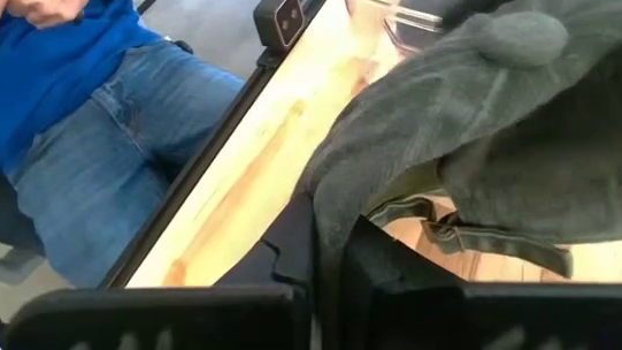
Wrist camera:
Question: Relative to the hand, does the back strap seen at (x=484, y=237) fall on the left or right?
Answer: Right!

